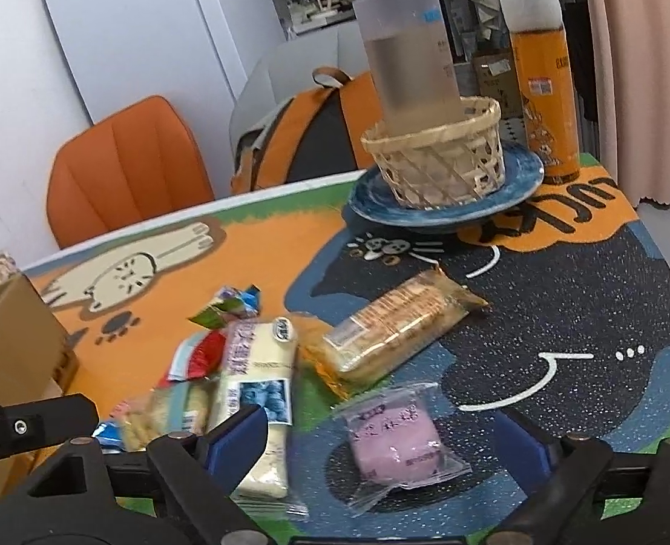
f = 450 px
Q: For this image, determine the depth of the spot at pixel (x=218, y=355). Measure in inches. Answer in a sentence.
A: Relative to the camera, the spot at pixel (x=218, y=355) sits at a depth of 10.8 inches.
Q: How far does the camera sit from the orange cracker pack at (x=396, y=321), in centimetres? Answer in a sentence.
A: The distance from the camera to the orange cracker pack at (x=396, y=321) is 24.3 centimetres.
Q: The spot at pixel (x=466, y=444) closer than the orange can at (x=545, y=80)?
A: yes
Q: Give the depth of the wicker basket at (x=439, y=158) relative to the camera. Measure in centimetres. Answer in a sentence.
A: The wicker basket at (x=439, y=158) sits 30.6 centimetres from the camera.
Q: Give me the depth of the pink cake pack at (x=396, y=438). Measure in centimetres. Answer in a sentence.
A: In this image, the depth of the pink cake pack at (x=396, y=438) is roughly 18.1 centimetres.
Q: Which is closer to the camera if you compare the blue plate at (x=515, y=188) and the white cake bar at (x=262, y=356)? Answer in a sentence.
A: Comparing the blue plate at (x=515, y=188) with the white cake bar at (x=262, y=356), the nearer to the camera is the white cake bar.
